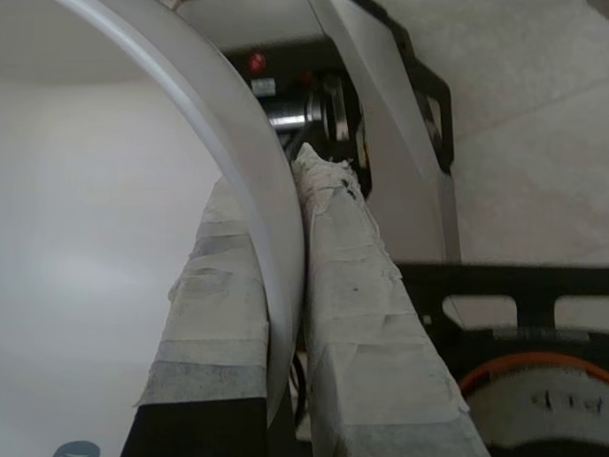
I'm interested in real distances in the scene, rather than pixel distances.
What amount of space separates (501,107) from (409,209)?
31.5 cm

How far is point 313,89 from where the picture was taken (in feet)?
3.391

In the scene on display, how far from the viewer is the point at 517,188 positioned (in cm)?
125.4

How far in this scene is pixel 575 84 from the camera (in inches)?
44.41

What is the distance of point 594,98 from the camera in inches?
44.69

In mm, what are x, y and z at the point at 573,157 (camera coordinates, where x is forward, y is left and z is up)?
(1200, -529, 143)

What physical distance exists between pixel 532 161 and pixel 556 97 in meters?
0.136

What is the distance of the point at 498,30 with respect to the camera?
1.104 metres

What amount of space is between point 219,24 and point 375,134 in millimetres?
328

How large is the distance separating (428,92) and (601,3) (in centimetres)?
27.7

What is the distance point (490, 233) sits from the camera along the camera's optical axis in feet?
4.332

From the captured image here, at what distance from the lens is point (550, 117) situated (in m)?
1.169

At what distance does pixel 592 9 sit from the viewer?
3.477ft

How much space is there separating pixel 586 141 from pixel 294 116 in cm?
57.4

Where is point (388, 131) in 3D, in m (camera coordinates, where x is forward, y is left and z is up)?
(0.991, -0.140, 0.165)

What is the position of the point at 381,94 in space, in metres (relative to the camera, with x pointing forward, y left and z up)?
(0.958, -0.125, 0.221)

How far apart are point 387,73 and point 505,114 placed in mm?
353

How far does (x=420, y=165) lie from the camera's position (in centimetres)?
100.4
